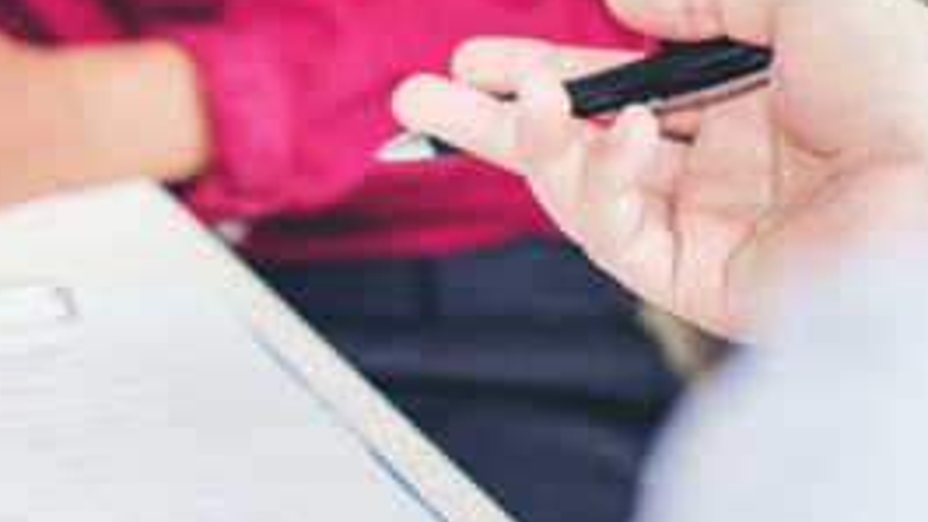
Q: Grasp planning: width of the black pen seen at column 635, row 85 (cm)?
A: 1.3
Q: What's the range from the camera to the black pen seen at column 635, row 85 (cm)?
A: 89.4
